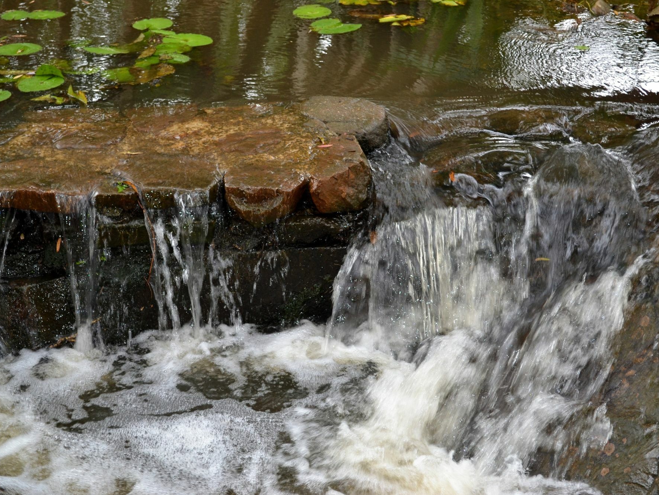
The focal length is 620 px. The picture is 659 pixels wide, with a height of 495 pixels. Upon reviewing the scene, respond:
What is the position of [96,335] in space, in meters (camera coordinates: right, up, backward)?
(-1.09, -0.41, -2.90)

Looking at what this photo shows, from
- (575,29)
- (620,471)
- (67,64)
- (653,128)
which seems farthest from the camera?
(575,29)

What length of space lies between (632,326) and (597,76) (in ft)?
7.93

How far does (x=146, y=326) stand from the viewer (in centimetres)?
296

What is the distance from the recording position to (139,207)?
8.79 ft

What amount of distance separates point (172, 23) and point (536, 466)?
4216mm

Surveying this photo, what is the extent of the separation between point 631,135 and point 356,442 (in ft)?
7.50

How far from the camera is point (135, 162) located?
112 inches

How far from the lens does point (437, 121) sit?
3535mm

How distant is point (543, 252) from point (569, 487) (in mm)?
1190

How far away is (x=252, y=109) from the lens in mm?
3405

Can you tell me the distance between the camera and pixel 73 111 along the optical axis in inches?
134

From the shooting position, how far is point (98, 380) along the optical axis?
2.74m

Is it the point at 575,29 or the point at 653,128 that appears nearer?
the point at 653,128

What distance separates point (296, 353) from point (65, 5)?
4.12 metres

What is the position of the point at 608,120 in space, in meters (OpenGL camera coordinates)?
(1.60, 0.72, -3.60)

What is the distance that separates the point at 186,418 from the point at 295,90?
2190 mm

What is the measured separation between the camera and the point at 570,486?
81.7 inches

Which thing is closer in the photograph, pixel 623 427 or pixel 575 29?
pixel 623 427

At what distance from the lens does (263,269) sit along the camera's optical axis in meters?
2.89

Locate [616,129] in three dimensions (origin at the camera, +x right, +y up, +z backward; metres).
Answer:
(1.59, 0.65, -3.50)

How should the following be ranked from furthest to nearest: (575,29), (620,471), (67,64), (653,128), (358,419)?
(575,29) > (67,64) > (653,128) > (358,419) > (620,471)

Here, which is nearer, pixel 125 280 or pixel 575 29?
pixel 125 280
